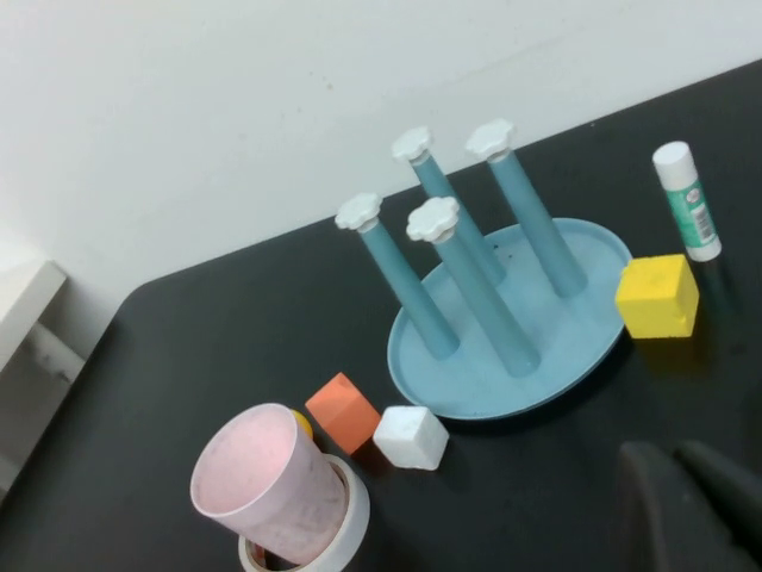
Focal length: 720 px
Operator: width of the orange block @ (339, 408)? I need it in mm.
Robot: roughly 42mm
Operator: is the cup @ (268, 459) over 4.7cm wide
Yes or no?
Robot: Yes
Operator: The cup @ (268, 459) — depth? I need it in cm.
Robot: Depth: 41.1cm.
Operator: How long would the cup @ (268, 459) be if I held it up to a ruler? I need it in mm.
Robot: close to 85mm
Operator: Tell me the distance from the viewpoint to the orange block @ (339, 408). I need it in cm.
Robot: 43.2cm, roughly.
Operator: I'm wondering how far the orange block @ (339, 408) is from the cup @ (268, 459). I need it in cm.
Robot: I get 5.2cm.
